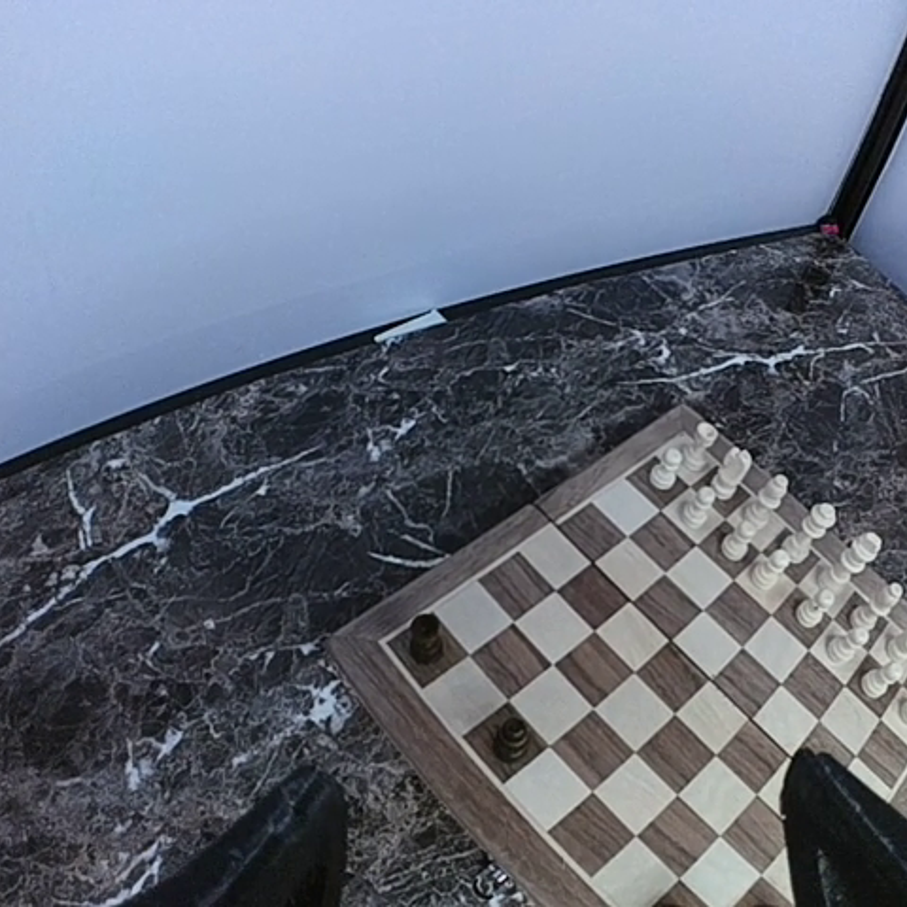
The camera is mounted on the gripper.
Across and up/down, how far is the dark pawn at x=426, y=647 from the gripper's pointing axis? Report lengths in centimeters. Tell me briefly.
Go 6 cm to the left and 12 cm down.
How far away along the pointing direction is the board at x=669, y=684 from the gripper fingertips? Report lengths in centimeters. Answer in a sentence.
Moving straight along its axis, the tool tip reaches the level of the board at x=669, y=684 after 18 cm.
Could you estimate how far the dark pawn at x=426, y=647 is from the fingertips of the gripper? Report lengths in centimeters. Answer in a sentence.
Measured at the fingertips, my distance to the dark pawn at x=426, y=647 is 22 cm.
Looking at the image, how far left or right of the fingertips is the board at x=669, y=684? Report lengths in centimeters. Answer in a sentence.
Lining my fingers up with the board at x=669, y=684 takes a sideways move of 6 cm to the right.
